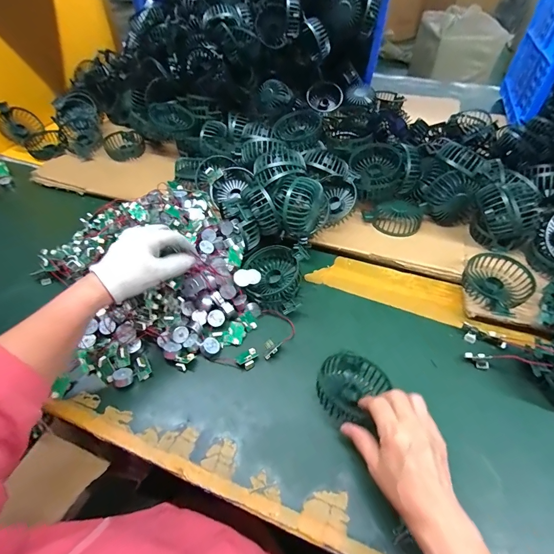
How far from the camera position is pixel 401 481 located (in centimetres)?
27.8

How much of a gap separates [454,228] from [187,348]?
1.651ft

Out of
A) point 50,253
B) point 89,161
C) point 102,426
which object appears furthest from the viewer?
point 89,161

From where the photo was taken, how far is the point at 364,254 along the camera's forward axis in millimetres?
542

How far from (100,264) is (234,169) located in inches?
12.84

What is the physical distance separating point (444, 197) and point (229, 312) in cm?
41.3

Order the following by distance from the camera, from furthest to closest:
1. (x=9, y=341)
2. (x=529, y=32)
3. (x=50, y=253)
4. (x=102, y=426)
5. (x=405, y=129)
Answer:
(x=529, y=32) > (x=405, y=129) > (x=50, y=253) > (x=102, y=426) > (x=9, y=341)

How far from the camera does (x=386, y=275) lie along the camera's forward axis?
54.5 cm

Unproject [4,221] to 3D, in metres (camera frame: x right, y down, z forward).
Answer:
(-0.590, -0.119, 0.703)

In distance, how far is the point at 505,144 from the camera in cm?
65.0

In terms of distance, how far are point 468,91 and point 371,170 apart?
2.603ft

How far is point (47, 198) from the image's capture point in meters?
0.705

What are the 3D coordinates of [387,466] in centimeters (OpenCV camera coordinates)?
(10.0, 17.0, 29.2)

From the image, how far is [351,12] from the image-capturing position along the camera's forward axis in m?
0.775

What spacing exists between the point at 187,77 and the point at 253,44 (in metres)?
0.192

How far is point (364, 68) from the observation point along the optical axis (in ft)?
2.844

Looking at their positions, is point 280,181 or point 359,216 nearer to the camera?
point 280,181

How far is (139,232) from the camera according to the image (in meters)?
0.387

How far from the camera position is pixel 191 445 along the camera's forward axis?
0.380m

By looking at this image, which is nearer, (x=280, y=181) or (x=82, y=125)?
(x=280, y=181)

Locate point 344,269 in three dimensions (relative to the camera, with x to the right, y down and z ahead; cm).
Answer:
(11.6, -1.3, 55.8)

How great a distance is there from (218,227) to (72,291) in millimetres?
249
